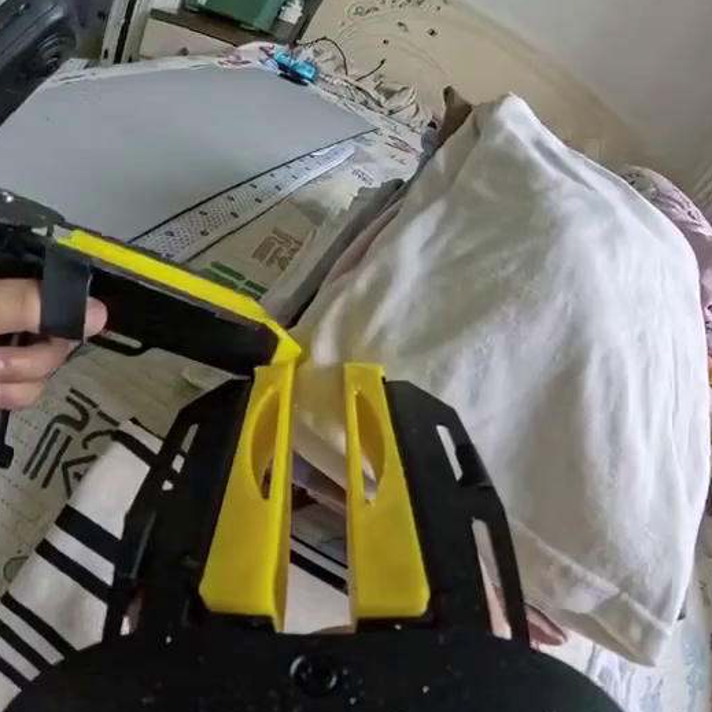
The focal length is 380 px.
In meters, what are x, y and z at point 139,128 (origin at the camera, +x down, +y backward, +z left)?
(-0.352, -0.470, 0.320)

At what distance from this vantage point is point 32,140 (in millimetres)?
346

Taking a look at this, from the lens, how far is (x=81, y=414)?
22.7 cm

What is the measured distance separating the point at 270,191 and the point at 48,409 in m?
0.434

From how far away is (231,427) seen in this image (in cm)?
9.0

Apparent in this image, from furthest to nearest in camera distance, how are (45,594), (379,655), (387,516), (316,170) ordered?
(316,170), (45,594), (387,516), (379,655)

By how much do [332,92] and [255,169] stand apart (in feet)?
3.244

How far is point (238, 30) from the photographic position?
52.43 inches

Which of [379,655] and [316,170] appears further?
[316,170]

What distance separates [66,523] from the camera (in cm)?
15.8

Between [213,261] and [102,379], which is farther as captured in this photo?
[213,261]

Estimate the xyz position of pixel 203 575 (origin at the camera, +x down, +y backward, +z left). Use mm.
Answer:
(39, -58, 26)

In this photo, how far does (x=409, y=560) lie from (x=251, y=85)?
115.1cm

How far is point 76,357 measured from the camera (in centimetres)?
24.6

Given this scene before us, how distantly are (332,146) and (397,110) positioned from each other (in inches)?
30.33

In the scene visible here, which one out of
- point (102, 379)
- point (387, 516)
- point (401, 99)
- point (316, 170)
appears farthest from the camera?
point (401, 99)

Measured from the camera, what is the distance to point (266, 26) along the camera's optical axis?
4.563ft

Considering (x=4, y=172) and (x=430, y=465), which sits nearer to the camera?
(x=430, y=465)

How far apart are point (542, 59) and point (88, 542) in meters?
2.256

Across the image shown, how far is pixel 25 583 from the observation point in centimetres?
13.5

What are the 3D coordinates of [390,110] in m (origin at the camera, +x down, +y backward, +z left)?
(-0.954, -1.339, -0.151)

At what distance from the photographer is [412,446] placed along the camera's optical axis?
88 mm

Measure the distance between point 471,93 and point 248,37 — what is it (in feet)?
3.459
